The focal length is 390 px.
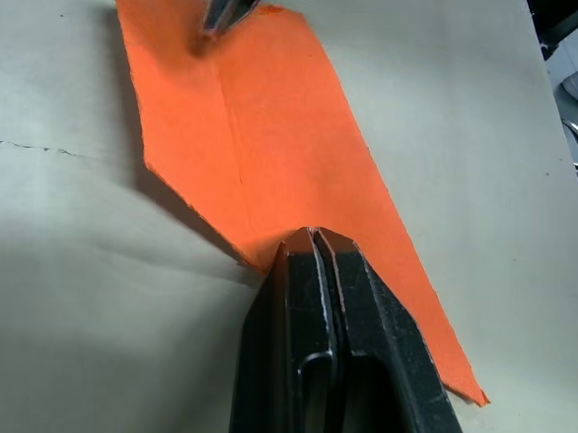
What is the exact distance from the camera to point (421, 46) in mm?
152

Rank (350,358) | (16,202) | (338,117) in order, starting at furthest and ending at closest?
(338,117)
(16,202)
(350,358)

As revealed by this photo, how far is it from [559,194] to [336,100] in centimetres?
8.4

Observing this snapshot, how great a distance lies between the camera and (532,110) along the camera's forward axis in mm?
152

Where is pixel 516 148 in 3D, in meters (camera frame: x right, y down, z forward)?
(0.081, -0.024, 0.139)

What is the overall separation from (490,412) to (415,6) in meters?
0.15

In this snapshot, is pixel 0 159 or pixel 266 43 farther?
pixel 266 43

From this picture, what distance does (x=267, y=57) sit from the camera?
0.12 meters

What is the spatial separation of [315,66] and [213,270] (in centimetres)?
7.6

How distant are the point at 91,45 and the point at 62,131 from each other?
2.9 centimetres

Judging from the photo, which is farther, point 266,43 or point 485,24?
point 485,24

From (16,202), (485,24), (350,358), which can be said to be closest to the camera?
(350,358)

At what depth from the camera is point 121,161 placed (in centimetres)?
9.6

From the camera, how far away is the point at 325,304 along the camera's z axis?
6.6cm

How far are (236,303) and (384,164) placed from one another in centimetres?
6.4

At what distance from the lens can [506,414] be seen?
0.09 metres

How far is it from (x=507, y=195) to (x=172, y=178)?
105 millimetres

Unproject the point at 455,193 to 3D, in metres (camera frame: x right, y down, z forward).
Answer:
(0.052, -0.007, 0.122)

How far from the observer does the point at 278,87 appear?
117mm

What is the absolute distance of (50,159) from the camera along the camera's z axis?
0.299 ft

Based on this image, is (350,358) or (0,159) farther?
(0,159)

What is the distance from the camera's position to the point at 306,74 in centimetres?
12.4

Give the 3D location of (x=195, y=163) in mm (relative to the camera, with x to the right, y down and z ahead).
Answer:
(-23, -13, 96)
